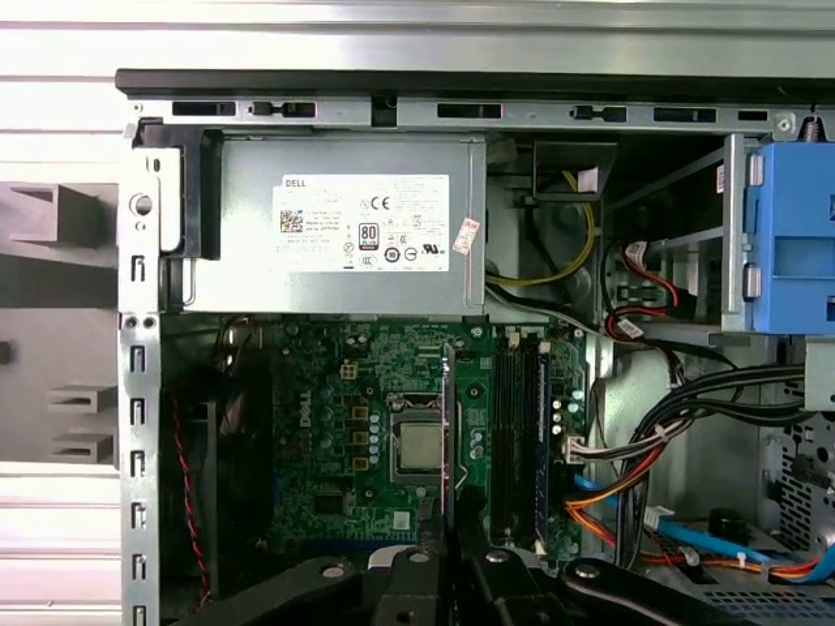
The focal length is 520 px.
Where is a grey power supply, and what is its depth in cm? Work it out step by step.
Position in the image: (346, 228)
Edge pixels: (220, 222), (482, 226)
Span in pixels = √((482 − 220)² + (226 − 222)²) = 262 px
Real span ≈ 11.6 cm
Depth = focal length × real span / span in pixels = 520 × 11.6 / 262 = 23.0 cm
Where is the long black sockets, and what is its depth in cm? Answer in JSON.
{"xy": [516, 432], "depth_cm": 36.7}
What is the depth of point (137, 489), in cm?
21.5
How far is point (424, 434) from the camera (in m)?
0.367
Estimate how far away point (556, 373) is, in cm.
37.1
